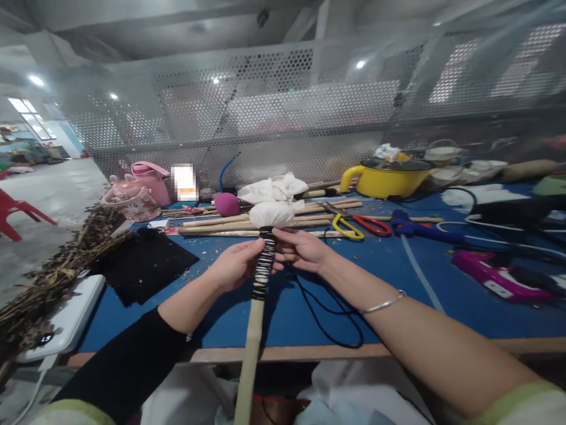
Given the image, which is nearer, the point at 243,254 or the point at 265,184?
the point at 243,254

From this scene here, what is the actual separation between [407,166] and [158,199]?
0.79m

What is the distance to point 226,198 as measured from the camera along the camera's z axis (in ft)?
1.67

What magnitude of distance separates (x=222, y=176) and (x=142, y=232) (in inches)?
14.07

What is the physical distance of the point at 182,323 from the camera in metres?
0.21

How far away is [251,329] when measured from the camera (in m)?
0.24

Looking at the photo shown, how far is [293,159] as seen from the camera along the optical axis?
66.8cm

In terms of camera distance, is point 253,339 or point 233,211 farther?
point 233,211

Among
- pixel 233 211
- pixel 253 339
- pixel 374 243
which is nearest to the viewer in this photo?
pixel 253 339

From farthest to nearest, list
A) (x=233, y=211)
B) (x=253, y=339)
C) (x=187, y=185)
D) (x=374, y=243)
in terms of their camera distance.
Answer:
(x=187, y=185)
(x=233, y=211)
(x=374, y=243)
(x=253, y=339)

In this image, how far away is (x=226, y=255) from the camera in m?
0.27

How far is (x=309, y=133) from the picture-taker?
0.61 m

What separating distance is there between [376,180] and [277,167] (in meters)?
0.30

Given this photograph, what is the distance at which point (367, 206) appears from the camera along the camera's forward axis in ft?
2.09

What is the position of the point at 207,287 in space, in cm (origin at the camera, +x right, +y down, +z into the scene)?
(-10.2, 13.7, 23.3)

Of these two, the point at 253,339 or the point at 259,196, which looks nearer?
the point at 253,339

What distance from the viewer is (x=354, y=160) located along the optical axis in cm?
72.9

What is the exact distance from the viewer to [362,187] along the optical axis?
0.69 m

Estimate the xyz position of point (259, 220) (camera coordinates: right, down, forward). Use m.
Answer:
(-0.040, 0.018, 0.311)

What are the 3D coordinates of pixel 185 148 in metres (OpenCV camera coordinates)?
(-0.314, -0.280, 0.540)

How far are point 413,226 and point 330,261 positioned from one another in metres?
0.30

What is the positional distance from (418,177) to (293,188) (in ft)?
1.14

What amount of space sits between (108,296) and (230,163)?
56.4 centimetres
